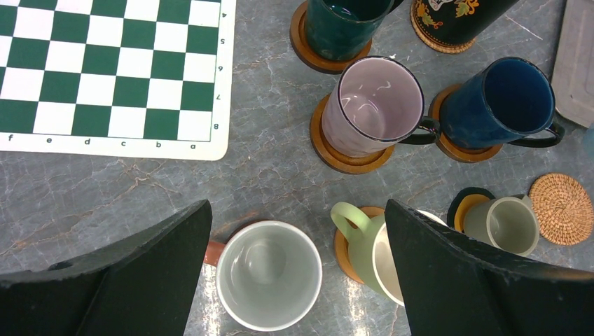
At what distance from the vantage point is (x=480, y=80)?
32.0 centimetres

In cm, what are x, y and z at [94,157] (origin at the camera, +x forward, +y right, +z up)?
(32.8, -22.6, 1.3)

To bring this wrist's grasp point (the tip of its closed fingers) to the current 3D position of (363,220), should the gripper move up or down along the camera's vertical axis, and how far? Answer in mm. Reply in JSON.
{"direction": "down", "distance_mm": 26}

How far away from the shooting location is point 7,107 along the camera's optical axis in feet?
1.058

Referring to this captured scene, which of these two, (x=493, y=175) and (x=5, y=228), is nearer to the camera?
(x=5, y=228)

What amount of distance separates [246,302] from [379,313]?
0.170 m

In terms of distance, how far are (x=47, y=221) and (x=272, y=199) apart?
232mm

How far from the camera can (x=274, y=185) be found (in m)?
0.354

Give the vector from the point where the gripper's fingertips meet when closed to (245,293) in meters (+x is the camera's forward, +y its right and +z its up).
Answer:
(0.127, -0.050, -0.095)

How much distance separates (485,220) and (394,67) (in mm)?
194

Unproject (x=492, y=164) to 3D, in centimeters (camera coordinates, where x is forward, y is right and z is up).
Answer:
(40.7, 25.7, 0.7)

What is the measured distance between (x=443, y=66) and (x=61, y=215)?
0.502 meters

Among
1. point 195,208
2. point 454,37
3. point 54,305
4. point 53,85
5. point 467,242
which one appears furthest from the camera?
point 454,37

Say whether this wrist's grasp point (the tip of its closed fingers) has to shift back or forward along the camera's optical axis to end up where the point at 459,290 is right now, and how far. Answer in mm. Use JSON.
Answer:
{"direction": "back", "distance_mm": 69}

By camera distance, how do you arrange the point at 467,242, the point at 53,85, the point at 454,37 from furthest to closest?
the point at 454,37
the point at 53,85
the point at 467,242

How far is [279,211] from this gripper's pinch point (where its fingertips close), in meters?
0.204

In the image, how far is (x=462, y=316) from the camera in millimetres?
79

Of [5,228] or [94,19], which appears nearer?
[5,228]

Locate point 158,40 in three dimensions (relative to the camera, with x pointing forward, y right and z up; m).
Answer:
(0.363, -0.173, 0.155)

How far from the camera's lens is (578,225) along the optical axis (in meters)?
0.405

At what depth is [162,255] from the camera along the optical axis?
95 mm

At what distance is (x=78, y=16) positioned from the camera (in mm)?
353

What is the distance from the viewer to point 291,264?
0.999ft

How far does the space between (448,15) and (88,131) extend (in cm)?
44.6

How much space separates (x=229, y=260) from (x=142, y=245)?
0.166 metres

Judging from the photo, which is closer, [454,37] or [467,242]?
[467,242]

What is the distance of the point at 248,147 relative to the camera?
1.173 ft
